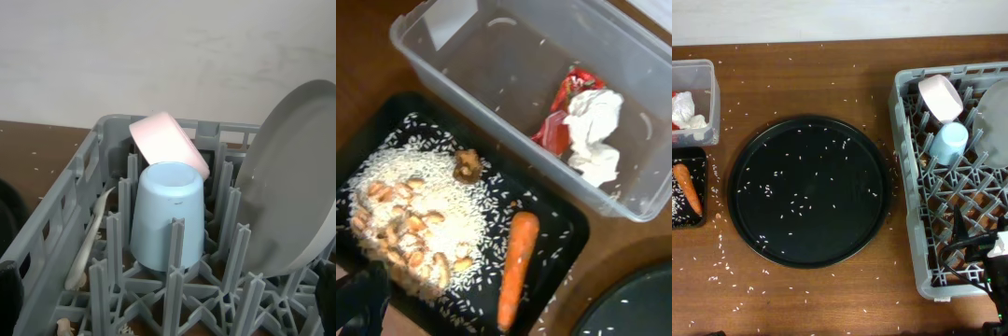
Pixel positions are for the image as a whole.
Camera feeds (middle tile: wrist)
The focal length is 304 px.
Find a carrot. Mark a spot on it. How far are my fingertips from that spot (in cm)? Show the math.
Where the fingertips would meet: pixel (535, 275), depth ≈ 9.5 cm
Carrot: pixel (517, 271), depth ≈ 32.7 cm
Ahead = object depth - fingertip depth = 32.7 - 9.5 = 23.2 cm
Right of the fingertips ≈ -2.2 cm
Down from the fingertips ≈ 7.7 cm
Total distance = sqrt(ahead^2 + right^2 + down^2) = sqrt(23.2^2 + (-2.2)^2 + 7.7^2) = 24.5 cm
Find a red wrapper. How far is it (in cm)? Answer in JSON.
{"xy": [565, 93], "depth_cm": 39.8}
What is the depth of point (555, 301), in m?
0.350
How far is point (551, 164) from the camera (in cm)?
29.6
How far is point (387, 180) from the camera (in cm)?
35.2
